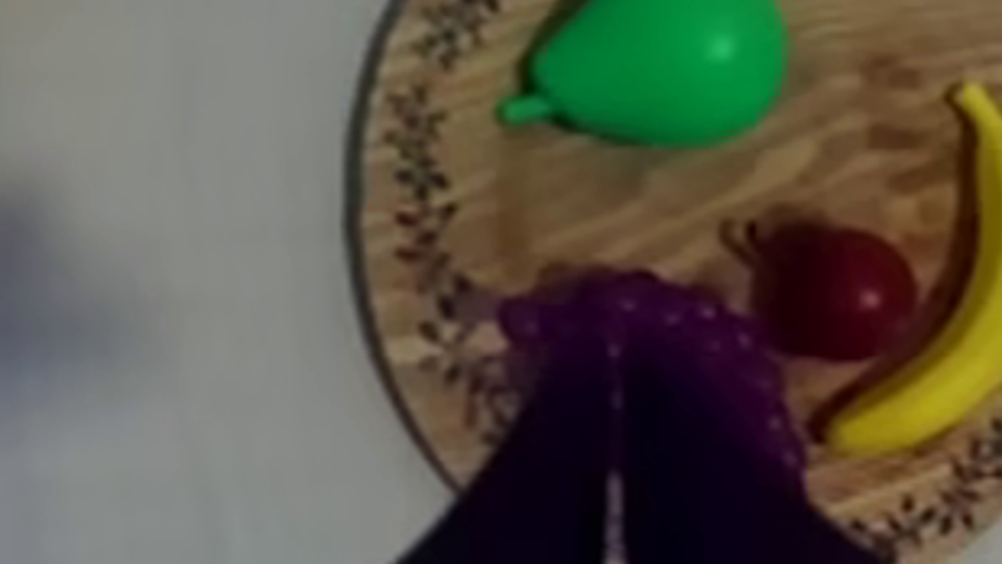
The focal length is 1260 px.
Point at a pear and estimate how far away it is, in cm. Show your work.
Pixel: (663, 47)
Opposite edges: (536, 47), (786, 47)
Apparent size = 786 - 536 = 250 px
Actual size: about 8.7 cm
Depth = focal length * actual size / apparent size = 1260 * 8.7 / 250 = 43.8 cm
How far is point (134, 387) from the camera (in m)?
0.402
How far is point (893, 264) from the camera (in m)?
0.457
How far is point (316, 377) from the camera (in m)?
0.423
